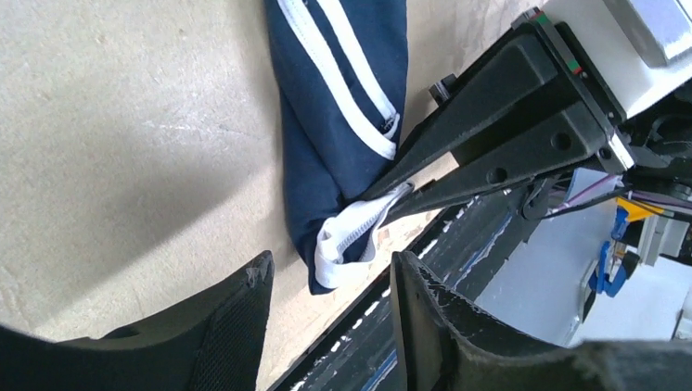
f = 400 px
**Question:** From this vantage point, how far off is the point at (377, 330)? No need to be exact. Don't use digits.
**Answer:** Twenty-nine centimetres.

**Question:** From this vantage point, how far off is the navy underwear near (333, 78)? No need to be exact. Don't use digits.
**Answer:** Seventeen centimetres.

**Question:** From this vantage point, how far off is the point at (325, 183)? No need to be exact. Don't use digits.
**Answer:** Nineteen centimetres.

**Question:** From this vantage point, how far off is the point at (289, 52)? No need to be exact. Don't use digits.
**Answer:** Sixteen centimetres.

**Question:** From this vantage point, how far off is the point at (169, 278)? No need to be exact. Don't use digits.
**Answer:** Seventeen centimetres.

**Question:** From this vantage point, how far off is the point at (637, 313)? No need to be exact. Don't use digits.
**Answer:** Two hundred fifty centimetres.

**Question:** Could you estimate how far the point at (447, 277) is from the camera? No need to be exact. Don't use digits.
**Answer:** Thirty-four centimetres.

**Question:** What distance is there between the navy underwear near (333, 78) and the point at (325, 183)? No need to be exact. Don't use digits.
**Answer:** Five centimetres.

